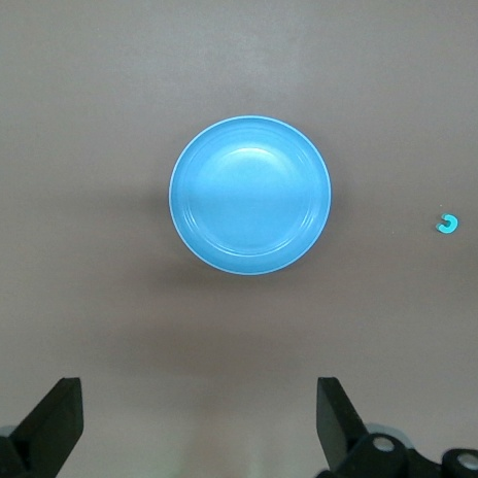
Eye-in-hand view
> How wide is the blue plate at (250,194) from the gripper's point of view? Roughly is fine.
20cm
